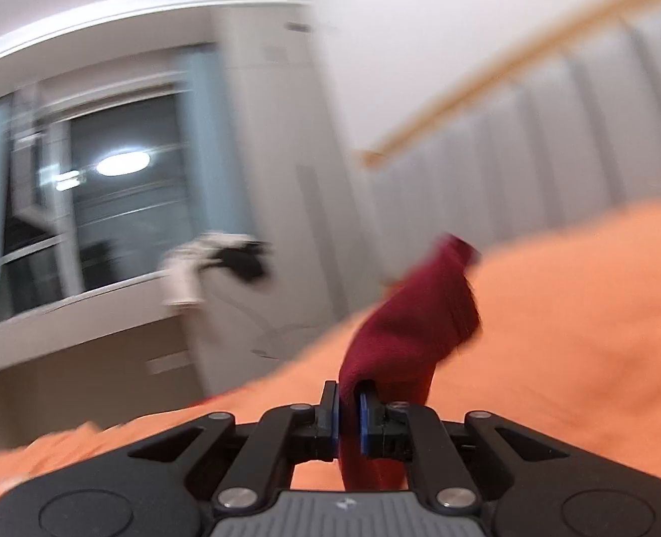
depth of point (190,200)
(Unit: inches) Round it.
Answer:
97 in
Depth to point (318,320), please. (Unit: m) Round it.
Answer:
1.75 m
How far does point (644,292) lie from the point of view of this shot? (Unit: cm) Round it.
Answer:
19 cm
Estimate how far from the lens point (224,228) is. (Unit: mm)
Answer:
2089 mm
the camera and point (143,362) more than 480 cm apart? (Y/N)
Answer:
N
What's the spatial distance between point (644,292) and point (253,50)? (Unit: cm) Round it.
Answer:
215 cm
